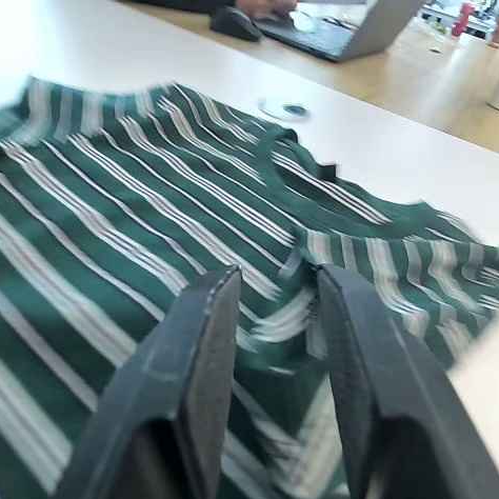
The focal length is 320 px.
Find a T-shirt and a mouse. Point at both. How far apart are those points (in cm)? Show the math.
T-shirt: pixel (82, 204), depth: about 18.9 cm
Mouse: pixel (230, 21), depth: about 53.5 cm
Gap across the image: about 37.7 cm
Depth gap = 53.5 - 18.9 = 34.6 cm
Total distance = sqrt(gap across the image^2 + depth gap^2) = sqrt(37.7^2 + 34.6^2) = 51.2 cm
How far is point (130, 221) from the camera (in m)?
0.187
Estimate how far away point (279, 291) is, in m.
0.168
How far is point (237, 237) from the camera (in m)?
0.193
